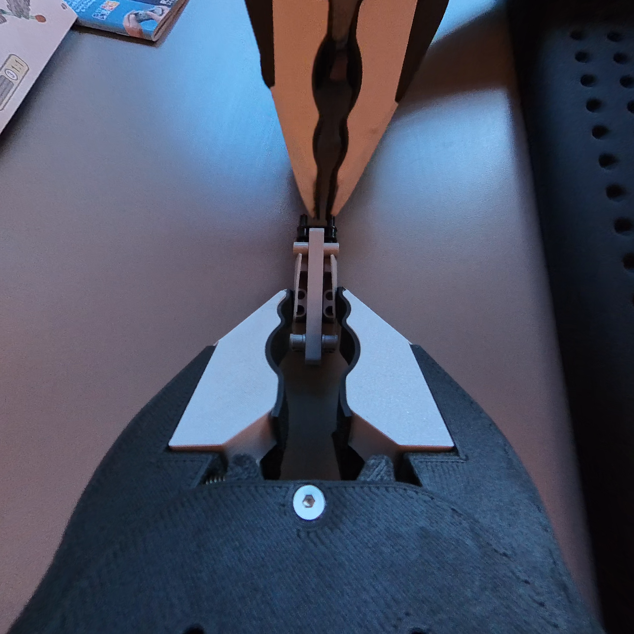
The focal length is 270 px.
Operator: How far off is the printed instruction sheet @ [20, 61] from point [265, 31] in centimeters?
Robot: 21.4 centimetres
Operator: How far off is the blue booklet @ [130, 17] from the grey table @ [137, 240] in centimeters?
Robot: 20.8 centimetres
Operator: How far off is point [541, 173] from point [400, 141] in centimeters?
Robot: 9.1 centimetres
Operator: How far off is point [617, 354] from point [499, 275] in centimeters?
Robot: 6.2 centimetres
